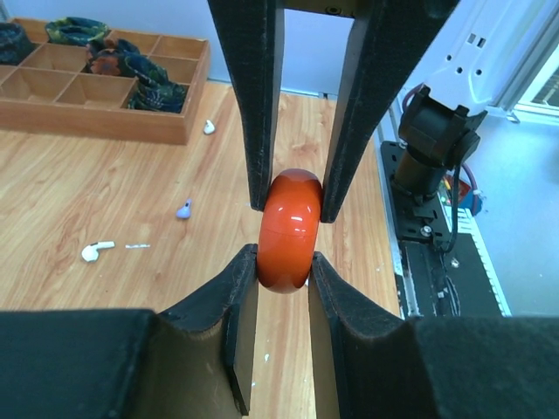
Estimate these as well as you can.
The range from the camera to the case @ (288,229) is 112 mm.
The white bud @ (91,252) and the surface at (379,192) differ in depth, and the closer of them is the white bud @ (91,252).
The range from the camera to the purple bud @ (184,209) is 408 mm.
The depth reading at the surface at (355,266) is 397 mm.
